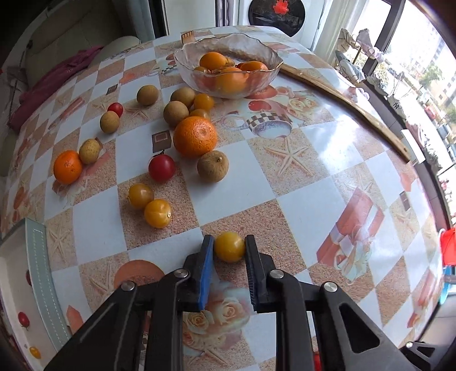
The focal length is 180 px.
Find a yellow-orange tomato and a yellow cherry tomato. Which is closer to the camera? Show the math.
Yellow-orange tomato: pixel (203, 102), depth ≈ 16.3 cm
Yellow cherry tomato: pixel (228, 245), depth ≈ 11.3 cm
Depths: 11.3 < 16.3
Closer: yellow cherry tomato
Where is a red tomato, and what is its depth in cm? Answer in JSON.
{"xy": [162, 166], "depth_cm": 13.1}
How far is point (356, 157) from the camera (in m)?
0.165
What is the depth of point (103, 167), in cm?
15.0
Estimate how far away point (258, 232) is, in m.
0.133
